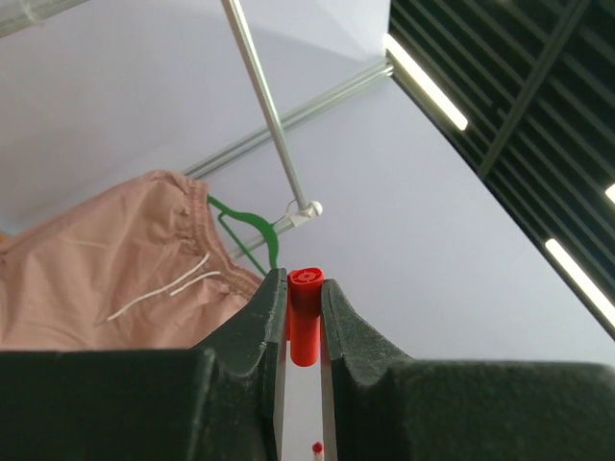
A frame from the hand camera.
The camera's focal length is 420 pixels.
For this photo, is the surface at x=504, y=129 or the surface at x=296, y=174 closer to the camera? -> The surface at x=296, y=174.
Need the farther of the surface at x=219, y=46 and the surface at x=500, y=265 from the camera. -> I think the surface at x=500, y=265.
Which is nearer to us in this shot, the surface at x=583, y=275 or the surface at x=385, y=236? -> The surface at x=385, y=236 is in front.
